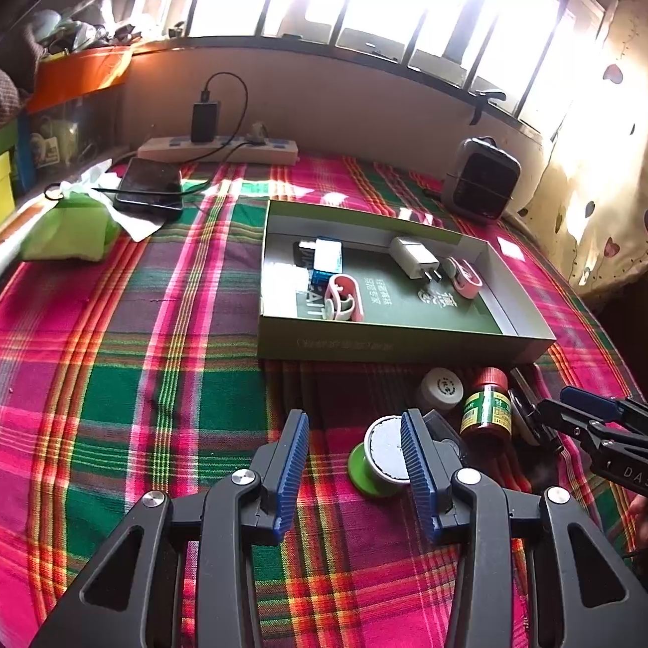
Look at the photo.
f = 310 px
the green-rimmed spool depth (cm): 12.7
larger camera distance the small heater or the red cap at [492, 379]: small heater
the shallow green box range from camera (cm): 18.8
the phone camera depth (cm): 26.0
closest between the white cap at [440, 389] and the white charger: white cap
